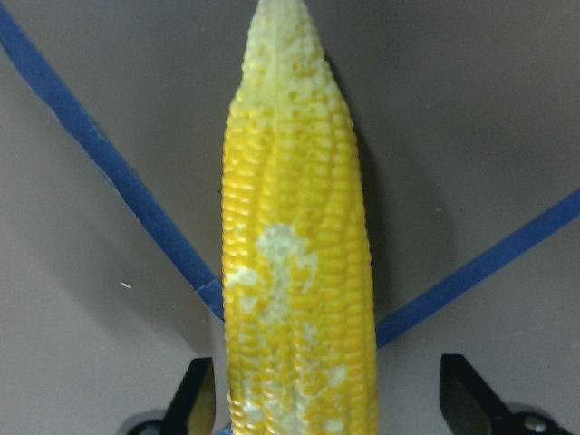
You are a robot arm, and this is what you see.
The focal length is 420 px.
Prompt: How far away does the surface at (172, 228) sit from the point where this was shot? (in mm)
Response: approximately 159 millimetres

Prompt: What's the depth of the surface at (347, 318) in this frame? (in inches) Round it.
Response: approximately 5 inches

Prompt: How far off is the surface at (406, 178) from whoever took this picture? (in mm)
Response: approximately 160 millimetres

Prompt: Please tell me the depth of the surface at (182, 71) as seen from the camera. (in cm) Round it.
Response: approximately 15 centimetres

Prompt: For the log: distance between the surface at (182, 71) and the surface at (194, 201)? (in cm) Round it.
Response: approximately 5 centimetres

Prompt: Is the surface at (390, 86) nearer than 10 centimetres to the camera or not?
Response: no

